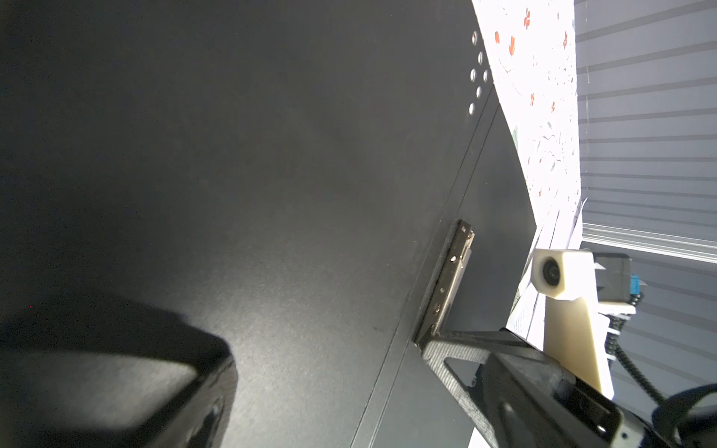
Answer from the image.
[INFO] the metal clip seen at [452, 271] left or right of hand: Right.
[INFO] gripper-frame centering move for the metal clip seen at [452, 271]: Right 7.5 cm, down 3.0 cm.
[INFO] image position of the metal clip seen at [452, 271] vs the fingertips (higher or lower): Higher.
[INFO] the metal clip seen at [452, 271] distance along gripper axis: 9.7 cm.
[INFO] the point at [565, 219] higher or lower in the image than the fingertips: Higher.
